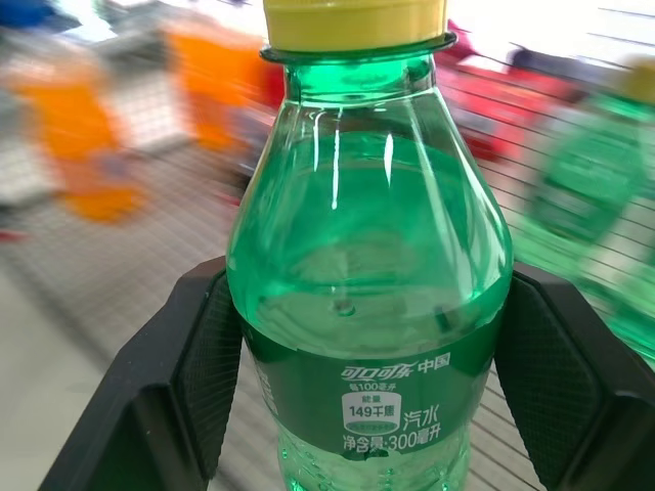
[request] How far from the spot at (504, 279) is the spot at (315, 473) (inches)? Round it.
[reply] 2 in
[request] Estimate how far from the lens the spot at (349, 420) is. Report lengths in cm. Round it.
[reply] 8 cm
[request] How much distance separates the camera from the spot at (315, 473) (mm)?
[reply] 89 mm
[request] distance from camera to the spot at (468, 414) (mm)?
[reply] 85 mm
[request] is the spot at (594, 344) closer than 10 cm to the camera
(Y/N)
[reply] Y
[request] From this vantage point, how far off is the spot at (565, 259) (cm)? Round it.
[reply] 26 cm
